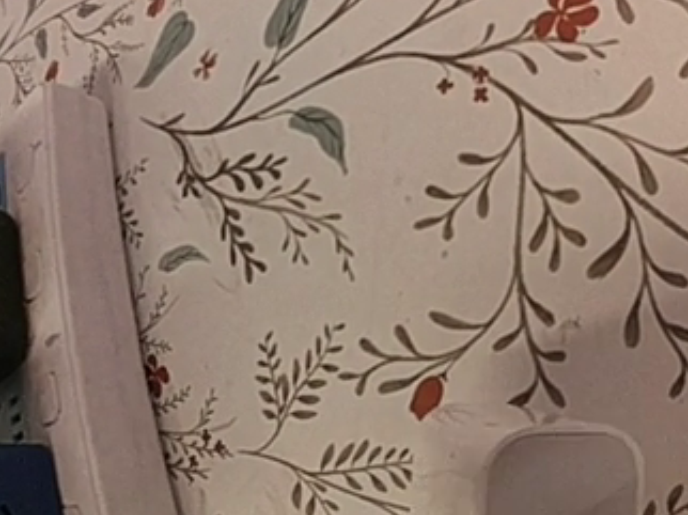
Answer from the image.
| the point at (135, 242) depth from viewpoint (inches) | 9.5 |
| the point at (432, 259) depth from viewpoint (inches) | 6.6 |
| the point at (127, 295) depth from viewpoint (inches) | 9.1 |
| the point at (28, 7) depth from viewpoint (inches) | 13.4 |
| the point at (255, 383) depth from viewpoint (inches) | 7.8 |
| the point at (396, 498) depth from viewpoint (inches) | 6.5 |
